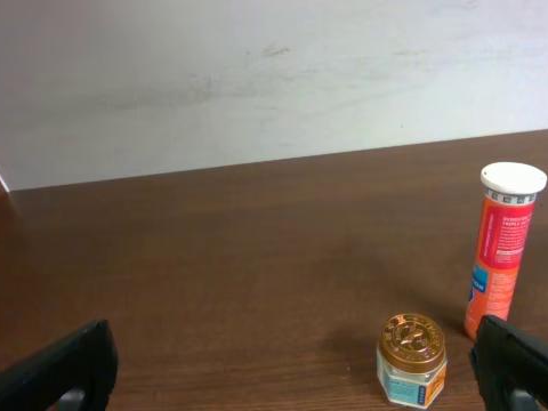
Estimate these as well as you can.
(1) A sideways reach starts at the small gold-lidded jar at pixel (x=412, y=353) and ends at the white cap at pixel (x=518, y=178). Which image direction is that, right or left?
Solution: right
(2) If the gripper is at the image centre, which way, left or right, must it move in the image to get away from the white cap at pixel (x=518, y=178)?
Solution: left
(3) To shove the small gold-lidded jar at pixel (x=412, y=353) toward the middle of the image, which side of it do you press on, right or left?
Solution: right
